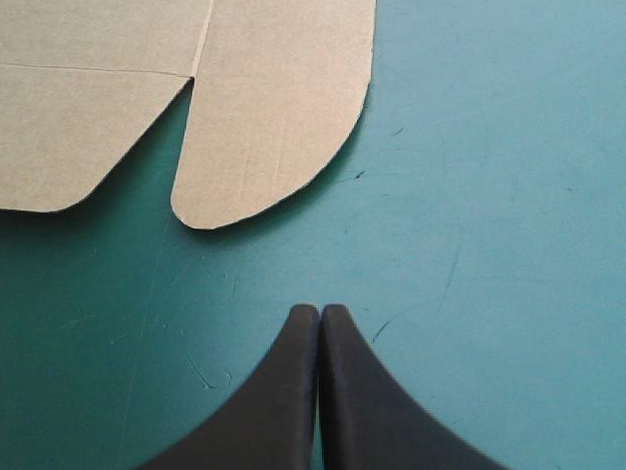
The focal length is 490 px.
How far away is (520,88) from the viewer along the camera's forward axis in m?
0.26

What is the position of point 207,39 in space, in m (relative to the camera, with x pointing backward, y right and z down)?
(-0.280, -0.061, -0.113)

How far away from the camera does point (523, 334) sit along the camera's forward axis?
212 millimetres

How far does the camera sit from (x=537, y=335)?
0.694 feet

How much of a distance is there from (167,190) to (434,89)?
5.89 inches

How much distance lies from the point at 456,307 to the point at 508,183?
0.07m

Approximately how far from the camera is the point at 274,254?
233 mm

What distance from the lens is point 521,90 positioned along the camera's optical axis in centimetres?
26.0

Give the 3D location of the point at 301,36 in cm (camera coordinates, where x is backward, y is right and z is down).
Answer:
(-28.2, -0.7, -11.5)

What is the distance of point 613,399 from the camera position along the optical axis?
0.20 meters

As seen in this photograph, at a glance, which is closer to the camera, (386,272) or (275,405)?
(275,405)

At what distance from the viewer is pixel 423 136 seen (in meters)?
0.25

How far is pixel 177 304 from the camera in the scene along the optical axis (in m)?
0.23

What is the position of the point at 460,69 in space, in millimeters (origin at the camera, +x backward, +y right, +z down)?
(-265, 80, -90)

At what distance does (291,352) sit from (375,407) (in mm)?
22

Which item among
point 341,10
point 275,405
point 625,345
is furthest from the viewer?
point 341,10

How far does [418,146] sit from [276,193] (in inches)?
2.98

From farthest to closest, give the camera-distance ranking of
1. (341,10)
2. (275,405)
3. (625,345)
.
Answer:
(341,10) → (625,345) → (275,405)

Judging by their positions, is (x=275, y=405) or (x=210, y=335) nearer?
(x=275, y=405)

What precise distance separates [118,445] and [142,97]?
169 mm

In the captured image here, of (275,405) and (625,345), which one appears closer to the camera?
(275,405)

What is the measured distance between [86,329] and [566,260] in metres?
0.22

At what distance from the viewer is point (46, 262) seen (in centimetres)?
24.1
